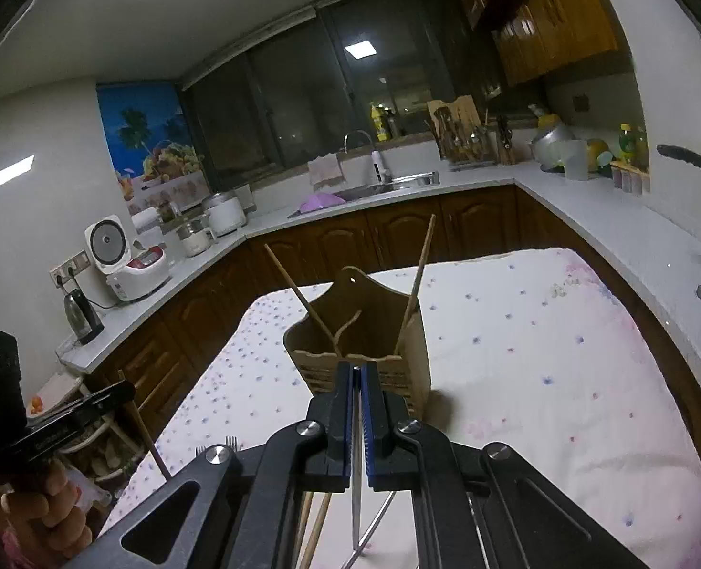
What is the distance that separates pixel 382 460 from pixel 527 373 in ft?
1.136

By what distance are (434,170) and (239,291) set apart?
4.315ft

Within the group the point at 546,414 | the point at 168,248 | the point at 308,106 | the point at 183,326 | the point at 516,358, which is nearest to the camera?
the point at 546,414

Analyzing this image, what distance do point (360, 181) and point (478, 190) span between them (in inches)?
33.32

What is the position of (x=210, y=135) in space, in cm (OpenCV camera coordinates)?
(-117.4, -126.0, 204.4)

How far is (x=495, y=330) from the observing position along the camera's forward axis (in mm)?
416

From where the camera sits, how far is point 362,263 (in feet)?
4.857

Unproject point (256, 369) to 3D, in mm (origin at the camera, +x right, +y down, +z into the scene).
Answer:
(-176, 158, 511)

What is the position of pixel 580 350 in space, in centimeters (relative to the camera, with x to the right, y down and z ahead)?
(32.1, 8.9, 31.1)

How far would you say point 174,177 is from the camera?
6.059 feet

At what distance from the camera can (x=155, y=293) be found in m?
1.112

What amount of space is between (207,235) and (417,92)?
1587mm

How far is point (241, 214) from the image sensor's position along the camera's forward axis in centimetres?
182.6

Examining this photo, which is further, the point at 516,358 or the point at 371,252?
the point at 371,252

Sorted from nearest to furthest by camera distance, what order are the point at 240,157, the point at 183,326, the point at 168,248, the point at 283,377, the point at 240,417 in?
the point at 240,417, the point at 283,377, the point at 183,326, the point at 168,248, the point at 240,157

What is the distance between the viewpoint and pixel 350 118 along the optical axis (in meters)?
1.770

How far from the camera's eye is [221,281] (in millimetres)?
1383

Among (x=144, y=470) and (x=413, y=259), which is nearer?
(x=144, y=470)

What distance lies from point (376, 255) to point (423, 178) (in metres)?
0.509

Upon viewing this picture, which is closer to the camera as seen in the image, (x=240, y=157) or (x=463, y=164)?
(x=463, y=164)

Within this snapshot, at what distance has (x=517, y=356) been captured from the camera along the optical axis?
0.355 m

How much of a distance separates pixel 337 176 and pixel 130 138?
153.2 centimetres

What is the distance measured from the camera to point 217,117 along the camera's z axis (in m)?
1.956
